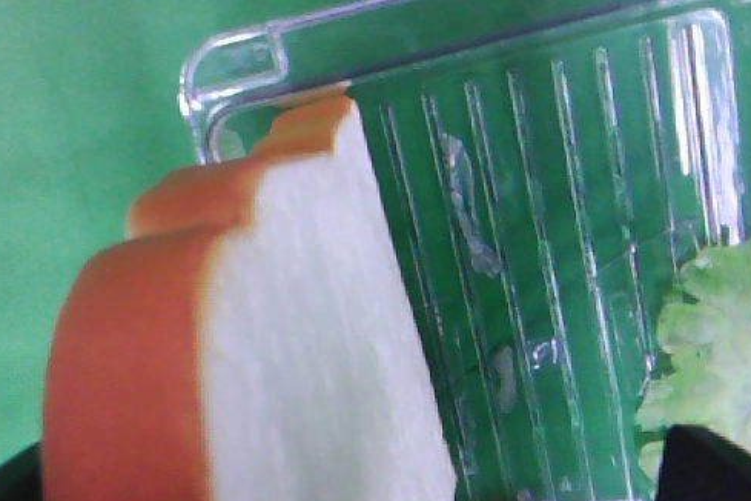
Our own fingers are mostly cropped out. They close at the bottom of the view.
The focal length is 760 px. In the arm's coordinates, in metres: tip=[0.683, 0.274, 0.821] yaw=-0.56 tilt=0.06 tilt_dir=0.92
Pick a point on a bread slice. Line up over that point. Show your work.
Bread slice: pixel (251, 478)
Where the gripper would land: (371, 462)
Error right in the picture ~ -0.014 m
Error up in the picture ~ 0.023 m (measured parallel to the ground, though from here the point appears below the landing spot)
Picture right, in the arm's axes = (cos(yaw), sin(yaw)) = (cos(-0.56), sin(-0.56)) = (0.847, -0.531)
Picture up, in the arm's axes = (-sin(yaw), cos(yaw)) = (0.531, 0.847)
Move = error right * picture right + error up * picture up = -0.014 * (0.847, -0.531) + 0.023 * (0.531, 0.847) = (0.000, 0.027) m
Goal = tip + move = (0.683, 0.274) + (0.000, 0.027) = (0.683, 0.301) m
Distance to move = sqrt(0.000**2 + 0.027**2) = 0.027 m
Already lined up (within 0.02 m)? 0.027 >= 0.02, so no
